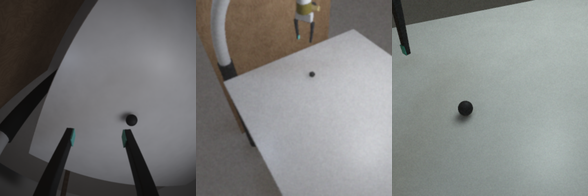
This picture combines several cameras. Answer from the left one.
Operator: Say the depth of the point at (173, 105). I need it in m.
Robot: 0.303 m
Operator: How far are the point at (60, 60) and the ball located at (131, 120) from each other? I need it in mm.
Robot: 1069 mm
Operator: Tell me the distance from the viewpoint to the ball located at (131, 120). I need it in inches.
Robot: 11.6 in
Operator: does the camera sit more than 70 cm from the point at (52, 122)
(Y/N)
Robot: N
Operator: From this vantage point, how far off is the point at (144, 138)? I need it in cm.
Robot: 37.1 cm
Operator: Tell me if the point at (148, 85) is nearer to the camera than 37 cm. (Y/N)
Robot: Y
